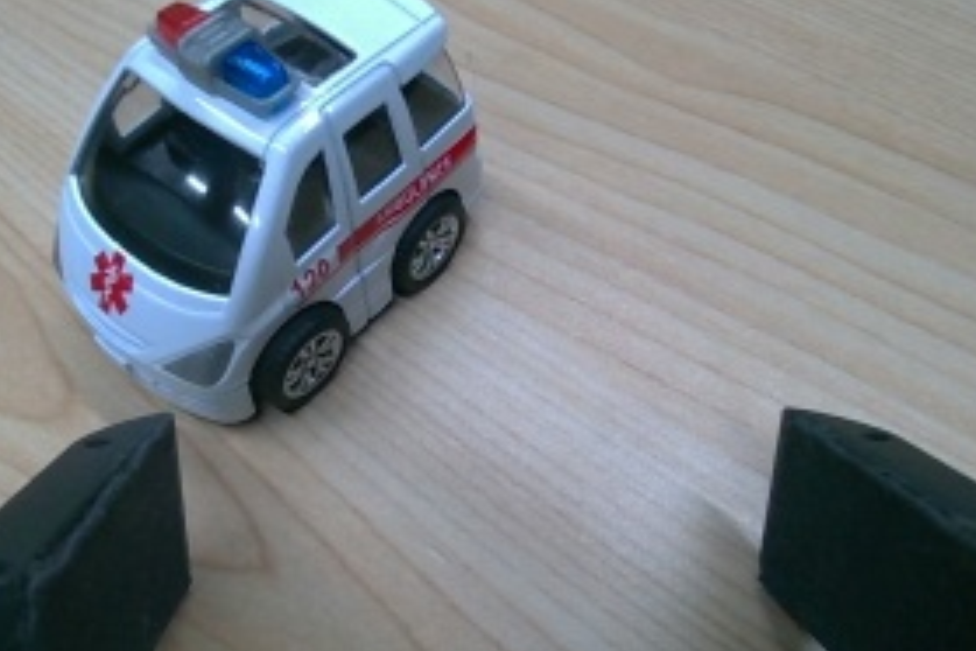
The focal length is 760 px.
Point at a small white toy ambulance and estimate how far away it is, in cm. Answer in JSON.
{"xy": [260, 190], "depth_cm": 9.3}
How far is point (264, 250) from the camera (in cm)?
9.4
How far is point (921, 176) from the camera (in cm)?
14.0
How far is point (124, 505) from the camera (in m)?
0.07
